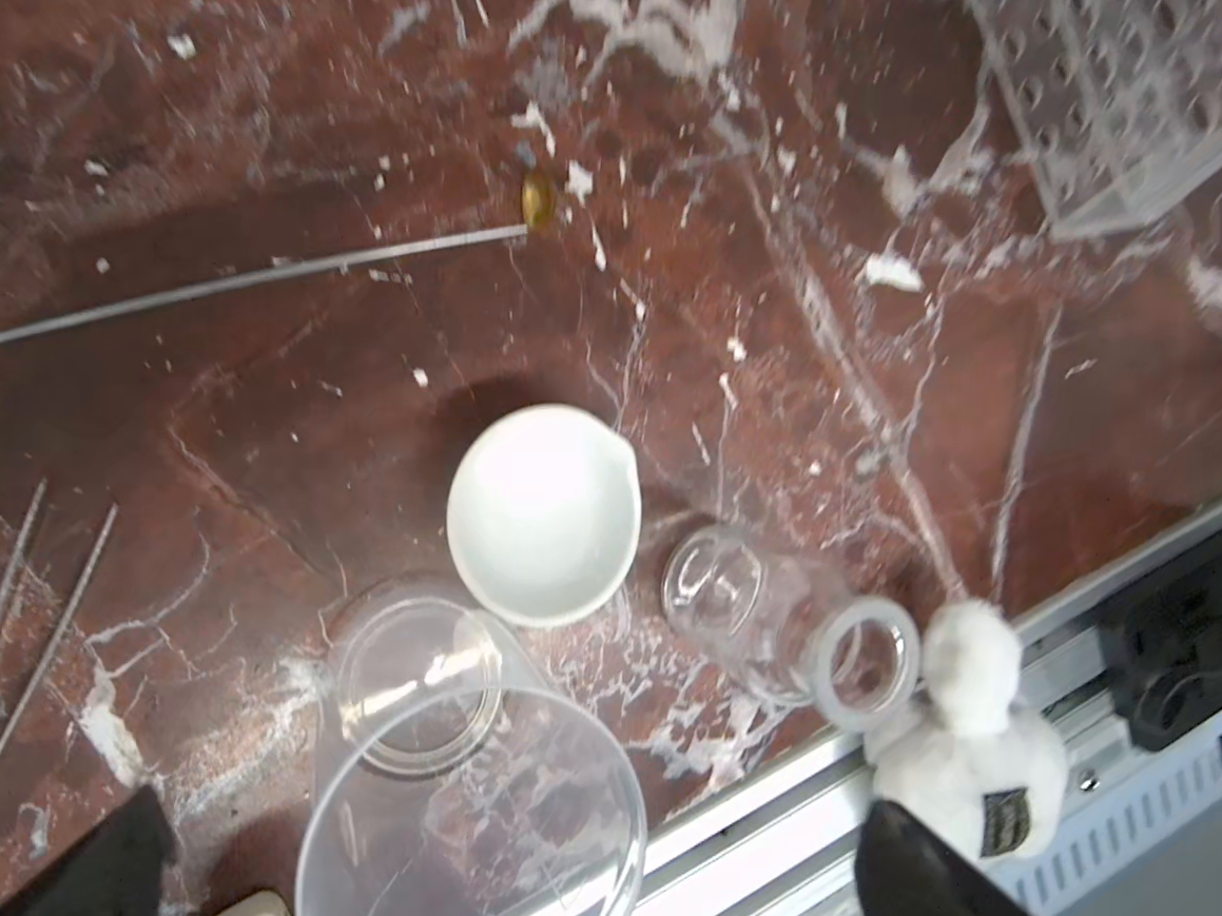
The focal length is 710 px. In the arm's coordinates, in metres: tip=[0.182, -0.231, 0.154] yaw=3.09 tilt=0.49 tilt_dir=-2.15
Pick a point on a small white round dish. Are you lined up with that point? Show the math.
Small white round dish: at (538, 509)
Where the gripper would land: (384, 583)
Gap right in the image ~ 0.049 m
Gap up in the image ~ 0.024 m
Image right, in the arm's axes = (cos(yaw), sin(yaw)) = (cos(3.09), sin(3.09)) = (-0.999, 0.052)
Image up, in the arm's axes = (-sin(yaw), cos(yaw)) = (-0.052, -0.999)
Move = gap right * image right + gap up * image up = 0.049 * (-0.999, 0.052) + 0.024 * (-0.052, -0.999) = (-0.050, -0.021) m
Target = tip + move = (0.182, -0.231) + (-0.050, -0.021) = (0.132, -0.252) m
Length of the move = sqrt((-0.050)**2 + (-0.021)**2) = 0.054 m
Lined up (within 0.02 m)? 0.054 >= 0.02, so no
